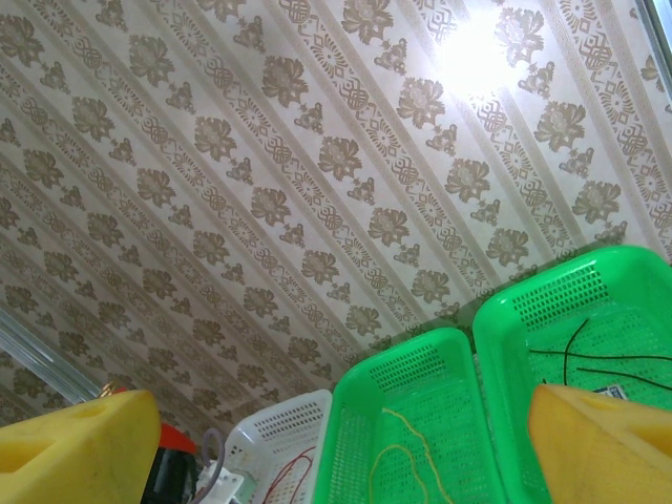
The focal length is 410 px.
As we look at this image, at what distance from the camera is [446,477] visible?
58.3 cm

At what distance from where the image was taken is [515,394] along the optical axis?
0.559m

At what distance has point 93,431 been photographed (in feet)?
0.236

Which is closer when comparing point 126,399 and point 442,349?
point 126,399

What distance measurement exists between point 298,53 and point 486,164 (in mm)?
309

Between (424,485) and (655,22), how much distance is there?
667 millimetres

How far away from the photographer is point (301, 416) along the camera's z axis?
31.12 inches

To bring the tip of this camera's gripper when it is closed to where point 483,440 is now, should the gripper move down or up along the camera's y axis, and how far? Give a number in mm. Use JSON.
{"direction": "down", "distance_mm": 190}

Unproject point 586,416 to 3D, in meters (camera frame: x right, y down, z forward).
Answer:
(0.045, 0.030, 0.074)

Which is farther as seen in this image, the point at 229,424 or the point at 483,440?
the point at 229,424

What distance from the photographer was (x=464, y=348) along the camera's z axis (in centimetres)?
62.9

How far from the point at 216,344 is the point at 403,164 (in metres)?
0.516

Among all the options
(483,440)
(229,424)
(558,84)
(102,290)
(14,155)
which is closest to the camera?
(483,440)

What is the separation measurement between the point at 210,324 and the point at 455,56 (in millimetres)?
630

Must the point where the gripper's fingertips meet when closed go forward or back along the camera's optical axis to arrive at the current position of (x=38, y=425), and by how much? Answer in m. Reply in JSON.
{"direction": "back", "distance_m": 0.019}

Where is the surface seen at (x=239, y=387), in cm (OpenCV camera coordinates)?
(-21.3, 29.3, 87.9)

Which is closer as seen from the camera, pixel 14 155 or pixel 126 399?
pixel 126 399

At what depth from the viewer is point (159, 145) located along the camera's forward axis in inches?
25.18

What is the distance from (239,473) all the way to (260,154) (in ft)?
1.547

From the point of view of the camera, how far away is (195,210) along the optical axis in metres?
0.688

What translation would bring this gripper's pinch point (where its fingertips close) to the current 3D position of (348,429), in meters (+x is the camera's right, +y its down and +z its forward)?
(0.014, 0.265, 0.596)

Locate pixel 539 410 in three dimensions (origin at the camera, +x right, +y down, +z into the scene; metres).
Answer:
(0.045, 0.035, 0.091)

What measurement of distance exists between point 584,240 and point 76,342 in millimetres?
998

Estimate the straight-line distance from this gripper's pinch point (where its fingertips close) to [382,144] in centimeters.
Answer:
54.8

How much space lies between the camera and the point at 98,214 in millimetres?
712

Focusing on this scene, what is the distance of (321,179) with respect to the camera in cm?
63.7

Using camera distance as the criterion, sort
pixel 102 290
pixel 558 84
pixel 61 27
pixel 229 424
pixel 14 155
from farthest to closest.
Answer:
pixel 229 424
pixel 102 290
pixel 14 155
pixel 61 27
pixel 558 84
